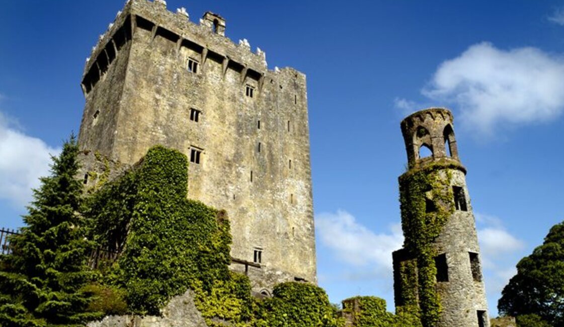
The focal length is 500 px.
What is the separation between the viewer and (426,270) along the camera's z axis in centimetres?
2809

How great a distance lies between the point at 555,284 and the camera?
41.1m

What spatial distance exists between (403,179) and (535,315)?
807 inches

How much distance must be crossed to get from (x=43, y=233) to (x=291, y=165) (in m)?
24.1

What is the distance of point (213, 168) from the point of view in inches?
1289

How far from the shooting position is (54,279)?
15.0 metres

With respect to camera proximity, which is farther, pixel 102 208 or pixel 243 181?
pixel 243 181

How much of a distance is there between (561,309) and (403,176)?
20.6 metres

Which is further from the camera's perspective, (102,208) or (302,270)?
(302,270)

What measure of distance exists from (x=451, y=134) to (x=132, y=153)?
67.3 ft

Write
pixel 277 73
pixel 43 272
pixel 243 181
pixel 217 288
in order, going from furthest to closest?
pixel 277 73, pixel 243 181, pixel 217 288, pixel 43 272

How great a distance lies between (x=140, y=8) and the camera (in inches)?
1280

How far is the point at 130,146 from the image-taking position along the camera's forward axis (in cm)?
2924

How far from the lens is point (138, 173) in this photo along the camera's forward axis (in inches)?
813

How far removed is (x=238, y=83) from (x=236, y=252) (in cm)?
1302

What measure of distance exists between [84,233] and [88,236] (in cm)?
670

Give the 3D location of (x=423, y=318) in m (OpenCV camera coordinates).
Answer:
(7.82, 8.54, 27.33)

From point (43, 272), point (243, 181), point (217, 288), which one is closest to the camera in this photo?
point (43, 272)

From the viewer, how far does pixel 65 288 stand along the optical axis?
15.1 metres

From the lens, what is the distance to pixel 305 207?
3714 centimetres

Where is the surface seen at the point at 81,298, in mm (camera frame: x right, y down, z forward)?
(-5995, 4036, 15016)

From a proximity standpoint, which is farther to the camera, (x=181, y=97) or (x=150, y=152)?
(x=181, y=97)

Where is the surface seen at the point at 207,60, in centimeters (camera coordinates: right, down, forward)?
(-539, -747, 3595)
